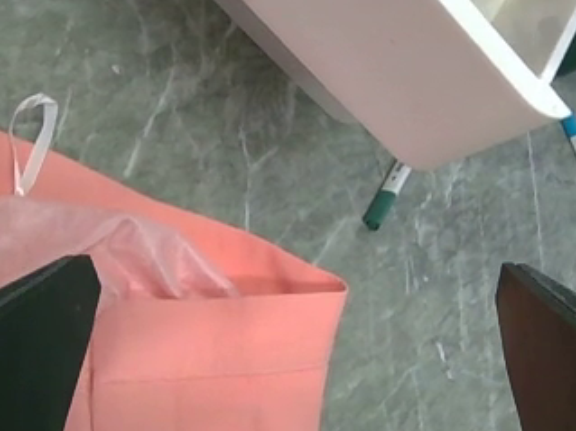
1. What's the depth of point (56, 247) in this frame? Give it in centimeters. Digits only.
35.1
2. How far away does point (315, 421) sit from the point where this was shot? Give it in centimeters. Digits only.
38.5
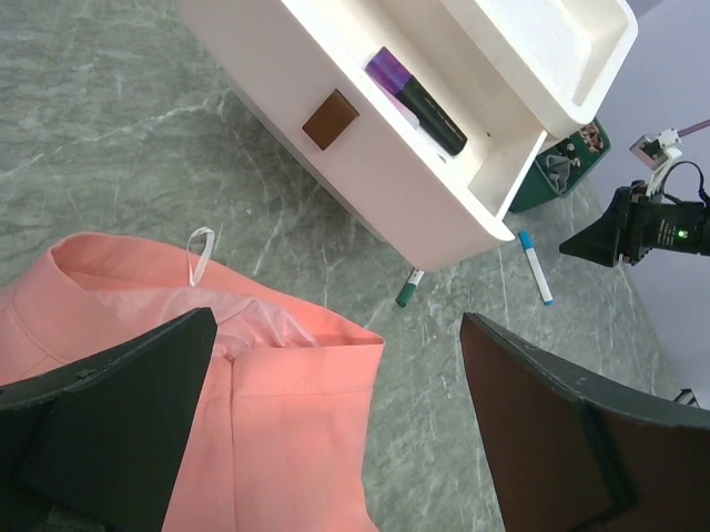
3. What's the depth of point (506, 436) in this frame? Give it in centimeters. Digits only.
10.6
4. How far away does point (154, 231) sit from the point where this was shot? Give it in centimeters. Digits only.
37.7
